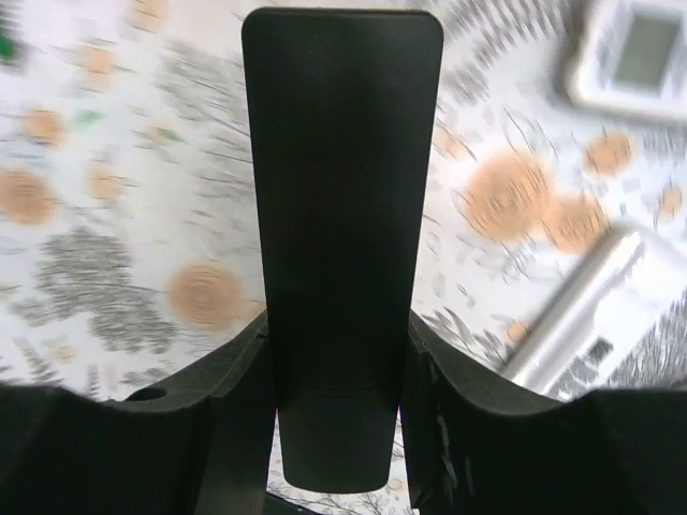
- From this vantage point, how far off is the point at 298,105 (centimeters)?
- Maybe 8.6 cm.
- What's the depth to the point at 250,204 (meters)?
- Somewhere near 0.220 m.
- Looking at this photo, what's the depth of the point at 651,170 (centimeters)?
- About 21.7 cm.
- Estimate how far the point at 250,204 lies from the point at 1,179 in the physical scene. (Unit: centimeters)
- 12.8 cm
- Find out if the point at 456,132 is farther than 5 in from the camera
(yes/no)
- yes
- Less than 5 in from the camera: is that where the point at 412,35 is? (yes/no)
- yes
